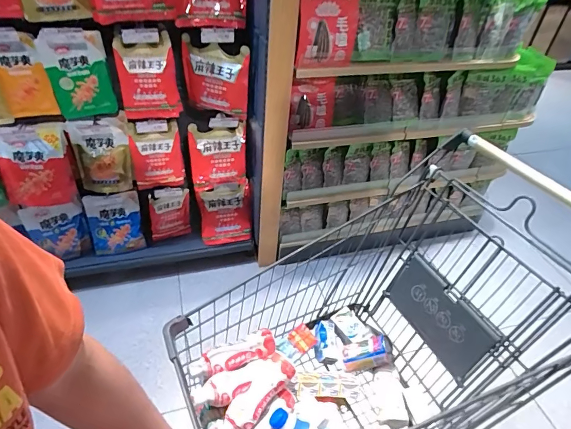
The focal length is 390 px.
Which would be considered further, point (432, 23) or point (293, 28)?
point (432, 23)

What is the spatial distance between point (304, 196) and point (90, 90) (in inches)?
33.80

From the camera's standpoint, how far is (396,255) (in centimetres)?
103.2

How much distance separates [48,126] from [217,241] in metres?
0.776

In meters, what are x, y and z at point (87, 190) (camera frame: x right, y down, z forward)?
(-0.775, -0.096, 1.505)

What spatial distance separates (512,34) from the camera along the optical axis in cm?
150.7

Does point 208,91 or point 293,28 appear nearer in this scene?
point 293,28

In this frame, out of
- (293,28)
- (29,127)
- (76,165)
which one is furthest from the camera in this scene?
(76,165)

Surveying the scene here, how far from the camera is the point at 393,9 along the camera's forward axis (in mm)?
1417

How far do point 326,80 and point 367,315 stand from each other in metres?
0.827

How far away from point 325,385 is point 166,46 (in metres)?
1.121

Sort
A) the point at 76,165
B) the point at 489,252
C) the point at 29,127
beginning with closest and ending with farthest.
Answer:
the point at 489,252 → the point at 29,127 → the point at 76,165

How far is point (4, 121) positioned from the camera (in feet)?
4.104

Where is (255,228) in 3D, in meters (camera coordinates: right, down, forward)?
(-0.131, 0.063, 1.702)

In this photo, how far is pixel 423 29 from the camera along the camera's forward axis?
136.4 cm

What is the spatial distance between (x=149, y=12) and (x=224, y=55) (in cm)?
25.7

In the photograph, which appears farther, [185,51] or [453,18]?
[453,18]

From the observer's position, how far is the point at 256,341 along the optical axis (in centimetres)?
90.8

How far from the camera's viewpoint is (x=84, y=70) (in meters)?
1.197

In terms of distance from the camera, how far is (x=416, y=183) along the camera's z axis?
0.968m

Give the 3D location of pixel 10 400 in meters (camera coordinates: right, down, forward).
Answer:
(-0.191, 0.129, 0.266)

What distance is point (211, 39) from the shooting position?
122.3 cm

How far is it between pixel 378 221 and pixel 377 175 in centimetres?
78.6
